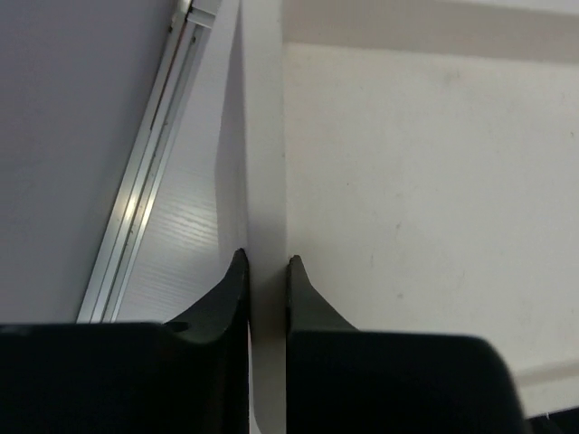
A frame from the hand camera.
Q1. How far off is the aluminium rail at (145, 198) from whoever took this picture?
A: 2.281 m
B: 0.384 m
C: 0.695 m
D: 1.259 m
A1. B

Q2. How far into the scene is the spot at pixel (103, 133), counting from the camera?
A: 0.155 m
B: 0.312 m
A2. B

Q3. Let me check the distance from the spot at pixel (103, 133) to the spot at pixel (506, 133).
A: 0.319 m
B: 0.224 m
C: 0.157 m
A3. A

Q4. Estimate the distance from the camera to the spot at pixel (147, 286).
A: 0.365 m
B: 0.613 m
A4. A

